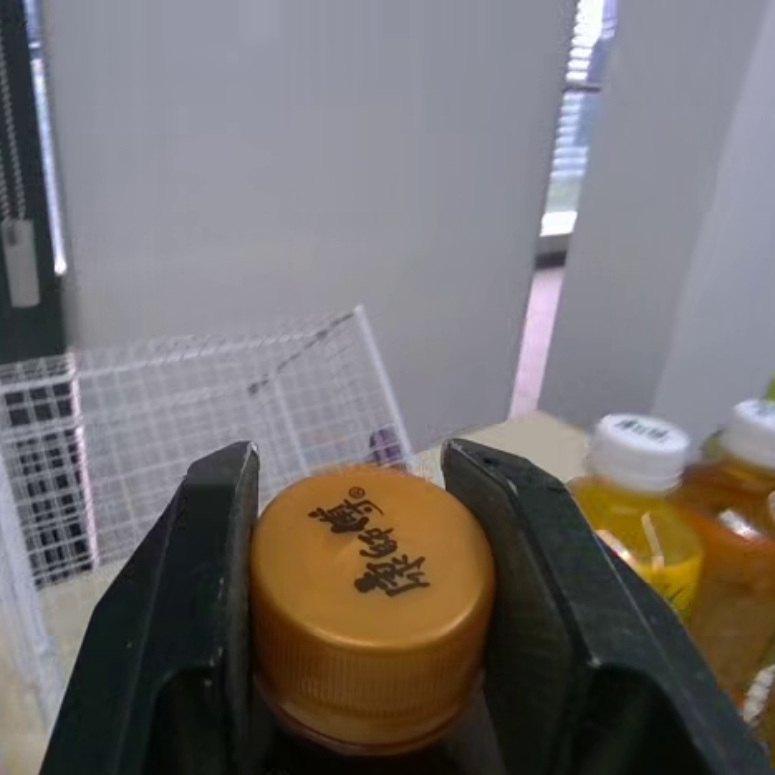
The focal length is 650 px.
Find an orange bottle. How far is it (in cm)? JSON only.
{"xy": [759, 525], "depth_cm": 24.5}
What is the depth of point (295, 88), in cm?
67.9
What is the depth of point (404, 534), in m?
0.080
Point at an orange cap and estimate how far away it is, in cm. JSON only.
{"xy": [371, 575], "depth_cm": 7.4}
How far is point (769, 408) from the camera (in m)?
0.258
